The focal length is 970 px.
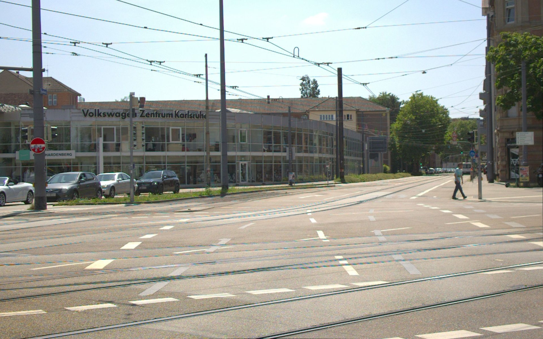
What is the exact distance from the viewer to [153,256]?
16.0 m

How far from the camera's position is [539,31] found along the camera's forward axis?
71.7 meters

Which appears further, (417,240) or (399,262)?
(417,240)

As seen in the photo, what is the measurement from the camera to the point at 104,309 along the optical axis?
9.85 m

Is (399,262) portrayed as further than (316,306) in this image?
Yes

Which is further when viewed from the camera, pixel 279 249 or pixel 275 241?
pixel 275 241

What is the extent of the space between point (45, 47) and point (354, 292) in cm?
2805

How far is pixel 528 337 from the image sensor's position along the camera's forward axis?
26.9 ft

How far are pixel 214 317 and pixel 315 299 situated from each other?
1527mm

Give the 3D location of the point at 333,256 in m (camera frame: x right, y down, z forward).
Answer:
(1.02, 1.44, 15.58)

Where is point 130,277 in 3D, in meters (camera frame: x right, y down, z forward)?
(-1.83, 1.46, 12.76)

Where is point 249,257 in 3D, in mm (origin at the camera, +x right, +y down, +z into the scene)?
(-319, 1450, 15480)

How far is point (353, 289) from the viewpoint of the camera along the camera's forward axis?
1125cm

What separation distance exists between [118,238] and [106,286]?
9.00m

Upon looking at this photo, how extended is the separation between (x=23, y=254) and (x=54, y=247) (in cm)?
134

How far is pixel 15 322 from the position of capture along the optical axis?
9.00 metres

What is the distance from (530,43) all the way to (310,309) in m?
56.1

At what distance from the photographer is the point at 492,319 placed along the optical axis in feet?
29.6

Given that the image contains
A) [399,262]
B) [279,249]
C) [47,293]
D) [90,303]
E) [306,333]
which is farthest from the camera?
[279,249]

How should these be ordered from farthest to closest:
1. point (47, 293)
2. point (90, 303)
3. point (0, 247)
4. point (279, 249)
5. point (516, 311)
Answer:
point (0, 247), point (279, 249), point (47, 293), point (90, 303), point (516, 311)

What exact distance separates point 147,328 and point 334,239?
11.0 metres

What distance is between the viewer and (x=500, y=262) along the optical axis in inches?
553

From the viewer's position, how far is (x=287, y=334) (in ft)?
27.1
